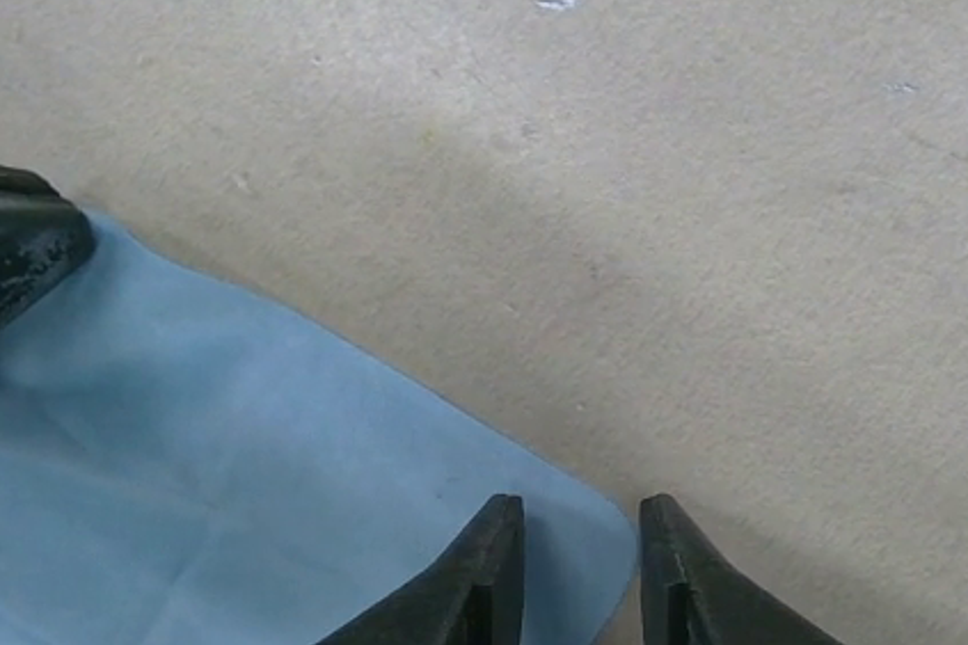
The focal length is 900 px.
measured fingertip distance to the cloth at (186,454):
0.074 meters
